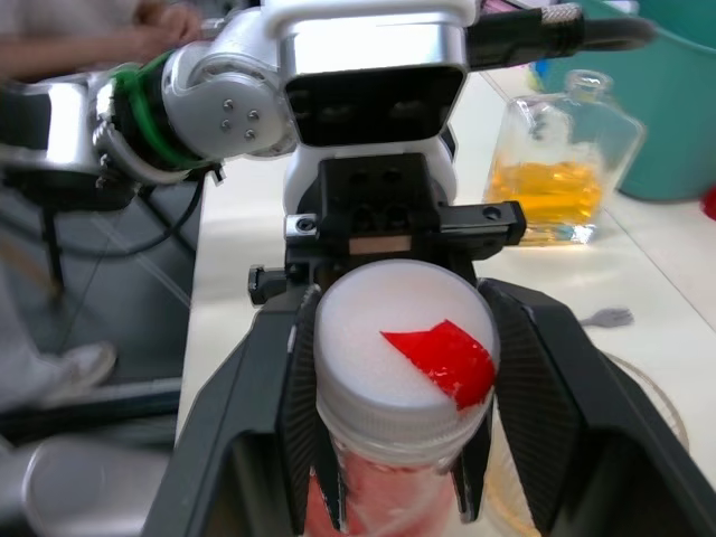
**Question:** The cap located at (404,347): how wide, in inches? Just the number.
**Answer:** 1.3

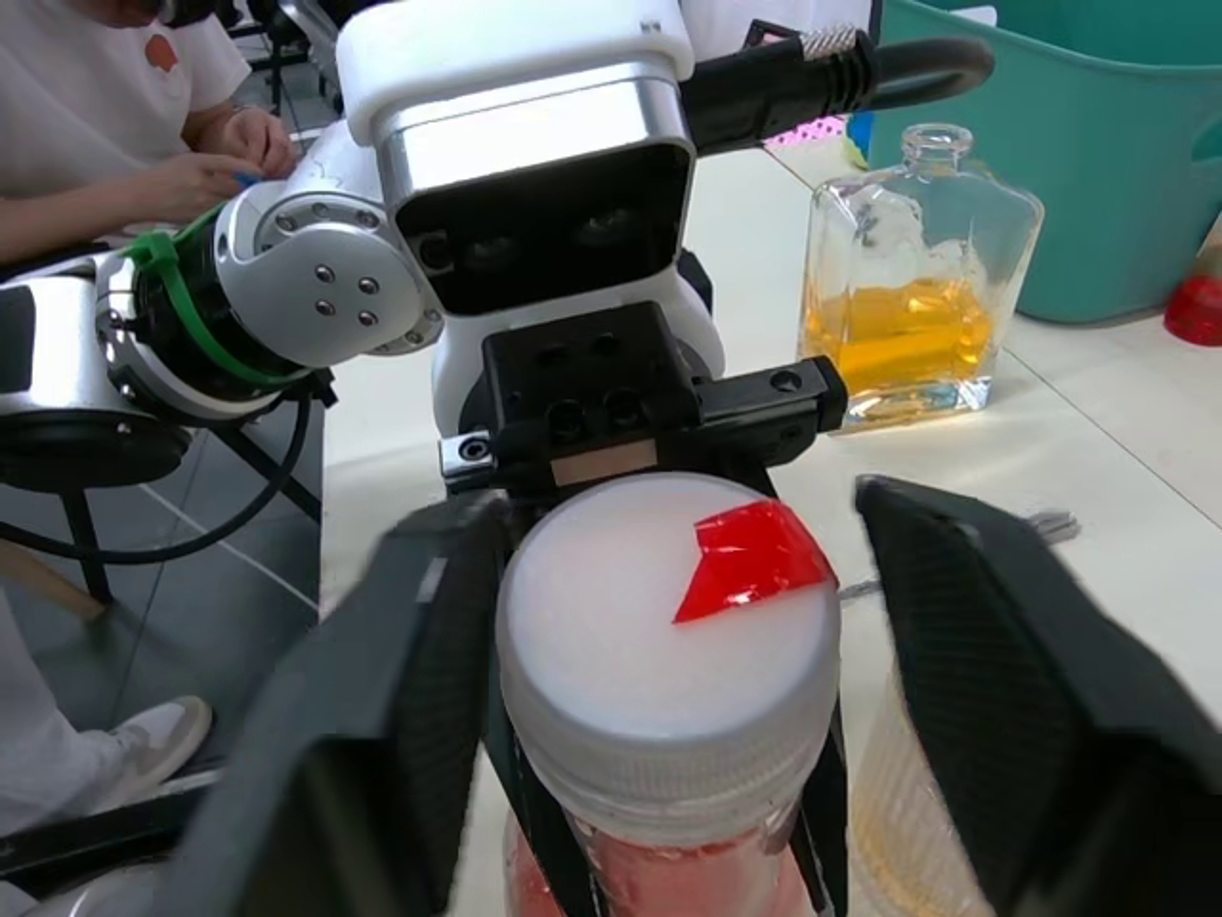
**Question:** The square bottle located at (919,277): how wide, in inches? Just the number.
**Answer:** 4.0

